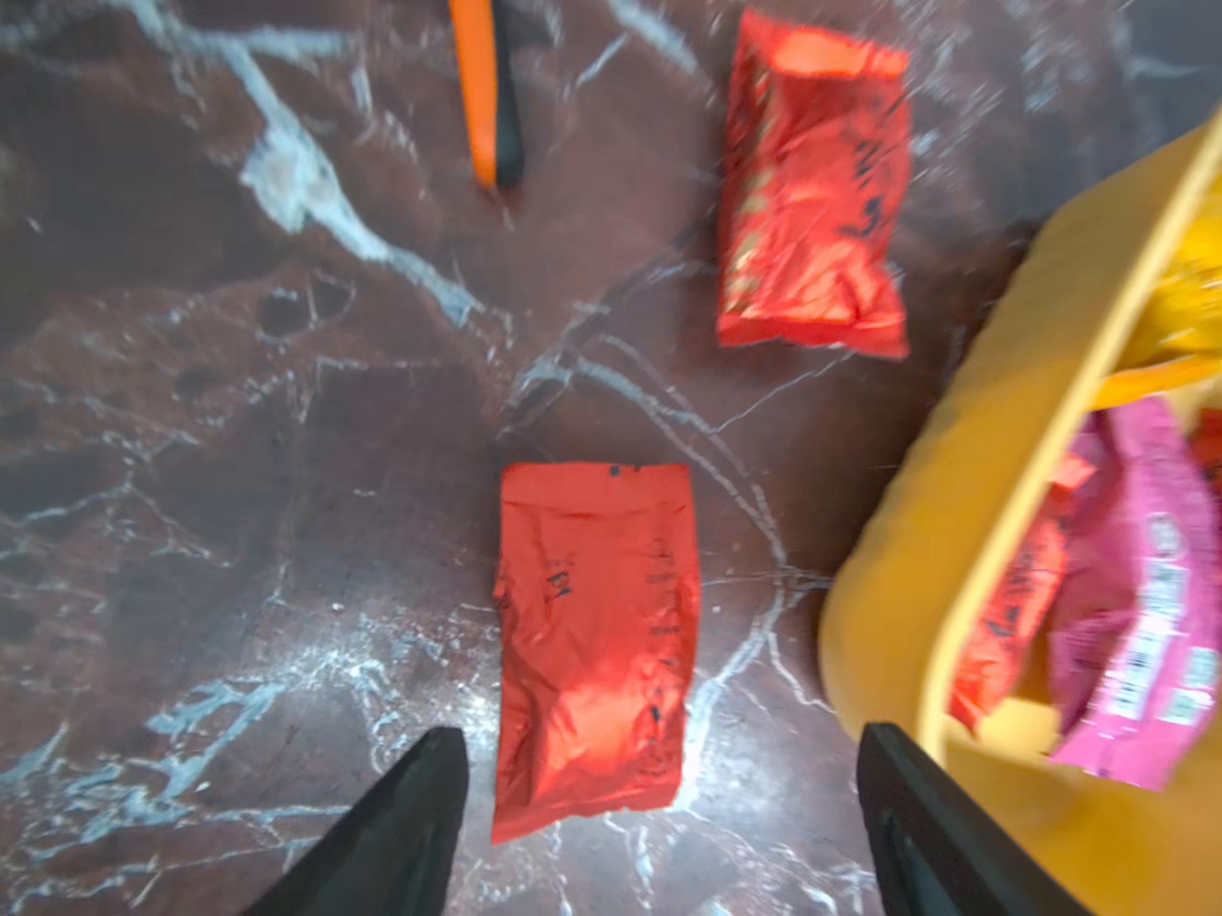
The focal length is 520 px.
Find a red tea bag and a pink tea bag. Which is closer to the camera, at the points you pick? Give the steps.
Red tea bag: pixel (598, 541), depth ≈ 14.3 cm
Pink tea bag: pixel (1139, 624), depth ≈ 16.4 cm
Comparison: 14.3 < 16.4
Answer: red tea bag
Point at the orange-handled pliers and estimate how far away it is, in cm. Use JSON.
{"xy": [491, 108], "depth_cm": 13.2}
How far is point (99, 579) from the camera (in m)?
0.129
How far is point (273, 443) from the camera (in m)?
0.138
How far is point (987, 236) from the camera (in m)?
0.199
